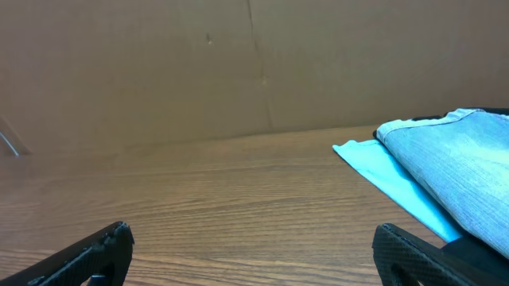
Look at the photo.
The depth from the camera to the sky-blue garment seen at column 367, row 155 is 46.6 centimetres.
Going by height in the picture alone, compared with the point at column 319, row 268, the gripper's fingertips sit higher.
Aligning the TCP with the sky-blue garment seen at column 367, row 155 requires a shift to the right.
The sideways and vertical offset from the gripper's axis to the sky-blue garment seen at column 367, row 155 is 20.5 centimetres right and 14.4 centimetres down.
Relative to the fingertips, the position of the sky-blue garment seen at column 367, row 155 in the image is higher.
